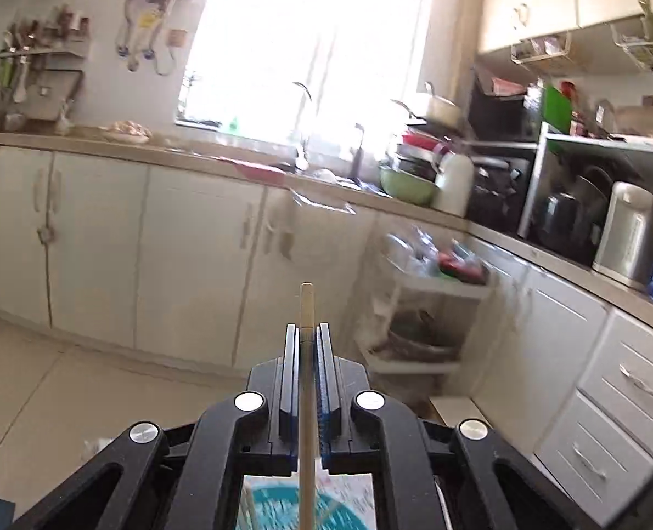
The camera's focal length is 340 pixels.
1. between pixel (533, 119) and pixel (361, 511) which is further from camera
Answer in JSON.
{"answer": "pixel (533, 119)"}
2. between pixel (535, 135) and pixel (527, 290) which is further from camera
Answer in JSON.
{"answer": "pixel (535, 135)"}
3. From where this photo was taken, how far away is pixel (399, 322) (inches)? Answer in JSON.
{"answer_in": 42.2}
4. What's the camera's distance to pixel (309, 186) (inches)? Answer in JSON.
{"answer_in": 39.5}
